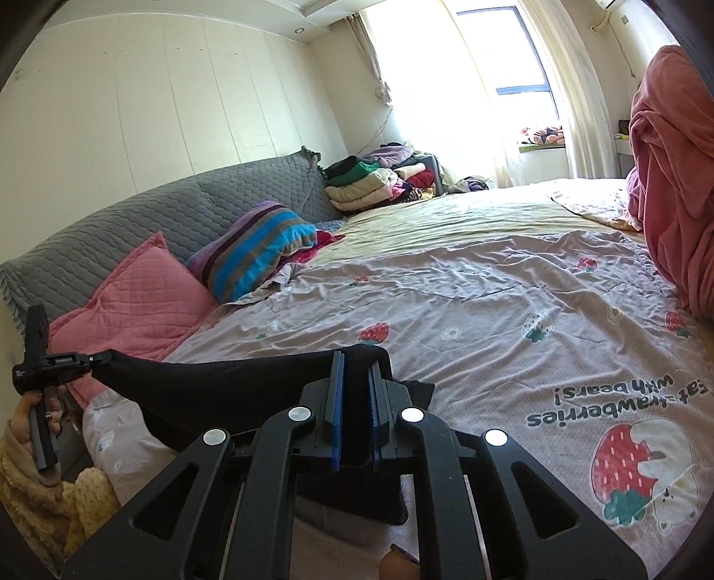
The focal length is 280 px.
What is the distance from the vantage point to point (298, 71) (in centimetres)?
211.7

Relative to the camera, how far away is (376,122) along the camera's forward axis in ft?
8.028

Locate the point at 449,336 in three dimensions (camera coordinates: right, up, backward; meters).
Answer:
(0.155, -0.071, -0.428)

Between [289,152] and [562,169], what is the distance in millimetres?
2552

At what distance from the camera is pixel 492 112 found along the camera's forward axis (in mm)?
1988

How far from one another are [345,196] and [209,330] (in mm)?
1518

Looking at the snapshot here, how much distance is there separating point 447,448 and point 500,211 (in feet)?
3.762

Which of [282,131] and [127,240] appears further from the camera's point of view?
[282,131]

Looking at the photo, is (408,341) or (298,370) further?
(408,341)

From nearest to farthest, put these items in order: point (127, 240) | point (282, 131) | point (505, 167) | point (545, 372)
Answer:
1. point (545, 372)
2. point (127, 240)
3. point (282, 131)
4. point (505, 167)

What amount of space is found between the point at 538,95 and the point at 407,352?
3.191m

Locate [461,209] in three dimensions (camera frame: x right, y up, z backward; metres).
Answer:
(0.506, 0.398, -1.191)

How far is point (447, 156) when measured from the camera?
238.8cm

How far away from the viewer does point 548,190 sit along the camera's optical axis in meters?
1.084

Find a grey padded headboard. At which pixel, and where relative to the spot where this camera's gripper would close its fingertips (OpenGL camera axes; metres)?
(170, 214), offset (-0.829, 0.388, -0.860)

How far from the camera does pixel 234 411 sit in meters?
0.155

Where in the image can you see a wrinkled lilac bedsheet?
[491,312]

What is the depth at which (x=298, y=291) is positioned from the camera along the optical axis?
79.7 centimetres

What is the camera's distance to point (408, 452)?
64 millimetres
